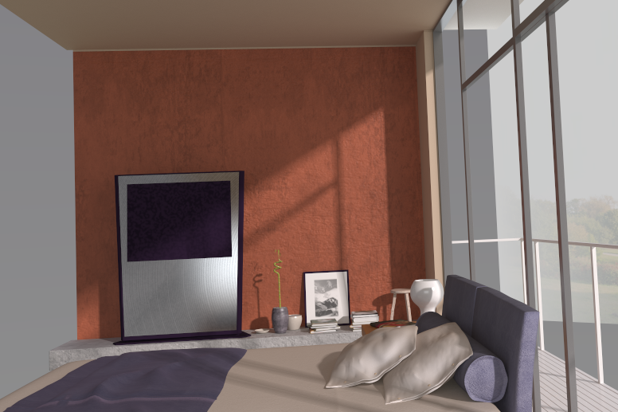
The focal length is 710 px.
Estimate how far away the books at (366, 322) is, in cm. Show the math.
Edge pixels: (352, 319), (377, 320)
Real size: about 24.1 cm
Size in the image = sqrt((377 - 352)^2 + (320 - 319)^2) = 25 px
Depth = focal length * real size / size in the image = 710 * 24.1 / 25 = 684.4 cm
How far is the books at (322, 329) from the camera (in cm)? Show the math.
Edge pixels: (309, 329), (339, 327)
Real size: about 28.6 cm
Size in the image = sqrt((339 - 309)^2 + (329 - 327)^2) = 30 px
Depth = focal length * real size / size in the image = 710 * 28.6 / 30 = 676.9 cm
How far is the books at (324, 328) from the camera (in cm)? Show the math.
Edge pixels: (309, 328), (339, 327)
Real size: about 29.4 cm
Size in the image = sqrt((339 - 309)^2 + (328 - 327)^2) = 30 px
Depth = focal length * real size / size in the image = 710 * 29.4 / 30 = 695.8 cm
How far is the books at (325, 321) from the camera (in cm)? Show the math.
Edge pixels: (310, 322), (337, 322)
Real size: about 26.4 cm
Size in the image = 337 - 310 = 27 px
Depth = focal length * real size / size in the image = 710 * 26.4 / 27 = 694.2 cm
